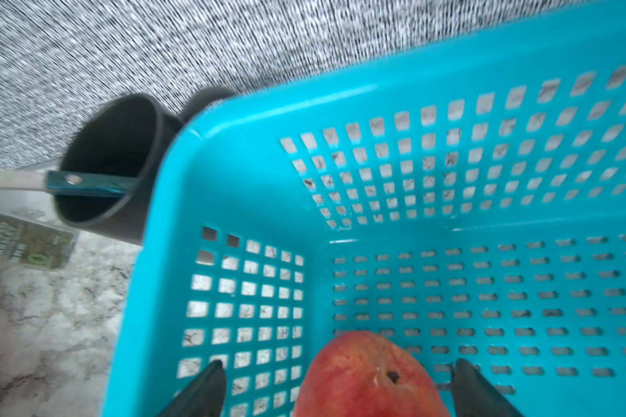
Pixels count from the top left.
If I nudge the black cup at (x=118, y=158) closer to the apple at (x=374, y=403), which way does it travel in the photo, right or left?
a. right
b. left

a

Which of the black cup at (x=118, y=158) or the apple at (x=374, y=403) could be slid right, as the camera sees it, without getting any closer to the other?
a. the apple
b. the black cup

a

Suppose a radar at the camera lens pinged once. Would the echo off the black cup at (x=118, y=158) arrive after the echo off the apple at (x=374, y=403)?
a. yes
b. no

a

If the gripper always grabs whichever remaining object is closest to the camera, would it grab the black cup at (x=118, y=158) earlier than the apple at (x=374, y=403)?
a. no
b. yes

a

